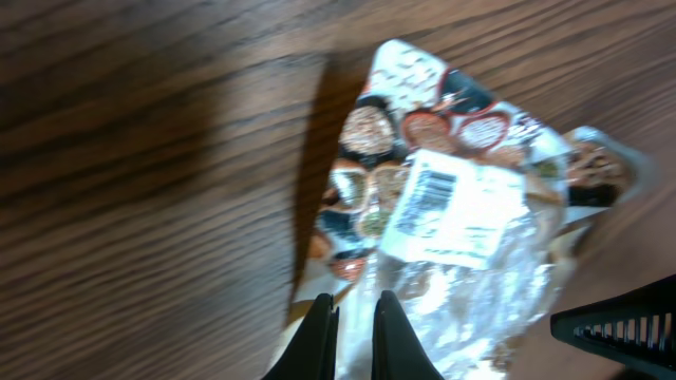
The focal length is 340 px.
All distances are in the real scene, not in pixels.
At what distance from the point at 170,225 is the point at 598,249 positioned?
0.828 feet

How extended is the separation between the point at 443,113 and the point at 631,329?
156 mm

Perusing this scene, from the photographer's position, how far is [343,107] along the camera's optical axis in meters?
0.119

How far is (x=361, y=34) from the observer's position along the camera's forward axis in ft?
0.368

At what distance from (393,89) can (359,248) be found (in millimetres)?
59

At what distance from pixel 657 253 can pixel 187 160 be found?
33.1cm

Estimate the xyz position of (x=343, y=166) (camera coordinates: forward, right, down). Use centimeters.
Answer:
(12.4, 0.2, -0.9)

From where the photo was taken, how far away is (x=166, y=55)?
93 millimetres

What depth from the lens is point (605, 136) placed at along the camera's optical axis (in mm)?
183

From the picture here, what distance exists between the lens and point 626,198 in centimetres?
21.3

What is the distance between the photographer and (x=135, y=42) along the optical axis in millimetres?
90

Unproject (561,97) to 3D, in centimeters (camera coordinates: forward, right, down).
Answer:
(15.9, 10.4, -4.4)

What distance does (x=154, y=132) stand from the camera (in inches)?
3.91

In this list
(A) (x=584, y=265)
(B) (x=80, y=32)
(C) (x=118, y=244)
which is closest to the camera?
(B) (x=80, y=32)

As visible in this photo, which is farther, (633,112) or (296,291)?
(633,112)

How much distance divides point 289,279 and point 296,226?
2.3 centimetres

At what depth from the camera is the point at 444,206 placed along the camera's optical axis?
134mm

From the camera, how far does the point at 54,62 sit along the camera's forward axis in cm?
8.5

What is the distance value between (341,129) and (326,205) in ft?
0.093

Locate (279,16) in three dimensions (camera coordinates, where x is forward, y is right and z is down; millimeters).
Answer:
(101, -18, -52)

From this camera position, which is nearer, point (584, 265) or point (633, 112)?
point (633, 112)

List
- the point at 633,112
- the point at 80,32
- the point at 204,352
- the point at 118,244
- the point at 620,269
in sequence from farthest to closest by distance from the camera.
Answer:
1. the point at 620,269
2. the point at 633,112
3. the point at 204,352
4. the point at 118,244
5. the point at 80,32

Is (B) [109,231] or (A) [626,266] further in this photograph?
(A) [626,266]
